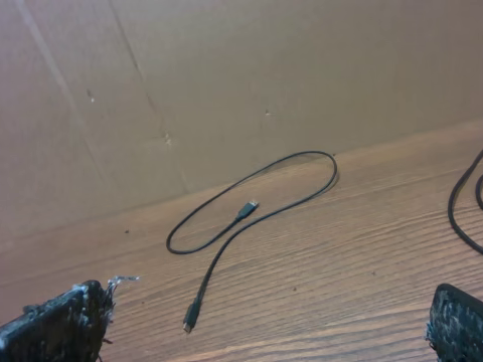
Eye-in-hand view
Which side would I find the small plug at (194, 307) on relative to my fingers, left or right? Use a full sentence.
In the photo, the small plug at (194, 307) is found to the left of the gripper.
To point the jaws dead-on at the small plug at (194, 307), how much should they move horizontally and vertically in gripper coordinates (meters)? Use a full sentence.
The sideways and vertical offset from the gripper's axis to the small plug at (194, 307) is 0.089 meters left and 0.207 meters down.
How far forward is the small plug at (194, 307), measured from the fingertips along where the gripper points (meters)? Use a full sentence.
Along the gripper's pointing direction, the small plug at (194, 307) lies ahead of the fingertips by 0.196 meters.
